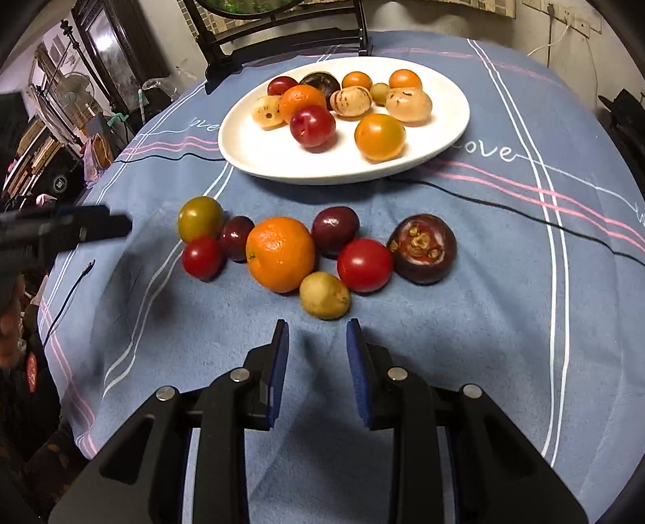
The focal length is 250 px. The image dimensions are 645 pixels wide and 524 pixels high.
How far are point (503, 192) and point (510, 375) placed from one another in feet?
0.44

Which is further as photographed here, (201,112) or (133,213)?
(201,112)

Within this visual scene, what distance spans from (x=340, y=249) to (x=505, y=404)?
0.440 feet

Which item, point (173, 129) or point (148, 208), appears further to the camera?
point (173, 129)

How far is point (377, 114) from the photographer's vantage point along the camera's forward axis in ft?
0.54

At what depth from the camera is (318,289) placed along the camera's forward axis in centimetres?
13.0

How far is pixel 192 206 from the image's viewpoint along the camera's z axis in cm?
17.5

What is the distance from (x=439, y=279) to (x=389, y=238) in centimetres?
4.0

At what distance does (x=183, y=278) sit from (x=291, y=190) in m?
0.12

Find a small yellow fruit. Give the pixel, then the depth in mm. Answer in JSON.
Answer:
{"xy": [324, 295], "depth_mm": 129}

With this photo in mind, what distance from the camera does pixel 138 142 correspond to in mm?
360

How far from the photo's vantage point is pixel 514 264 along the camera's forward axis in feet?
0.42

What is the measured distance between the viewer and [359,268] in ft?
0.43

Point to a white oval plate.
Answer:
[445,132]

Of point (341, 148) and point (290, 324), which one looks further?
point (341, 148)

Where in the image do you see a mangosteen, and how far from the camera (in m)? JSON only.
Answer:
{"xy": [422, 248], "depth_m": 0.133}

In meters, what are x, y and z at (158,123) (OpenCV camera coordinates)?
(-0.341, -0.292, 0.383)

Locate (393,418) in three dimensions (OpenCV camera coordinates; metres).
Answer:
(0.022, 0.047, 0.062)

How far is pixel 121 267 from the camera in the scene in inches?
8.14

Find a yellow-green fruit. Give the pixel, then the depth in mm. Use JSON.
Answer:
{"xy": [200, 218], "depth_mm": 173}

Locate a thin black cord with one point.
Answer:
[506,207]

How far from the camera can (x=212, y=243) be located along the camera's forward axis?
16.7 centimetres
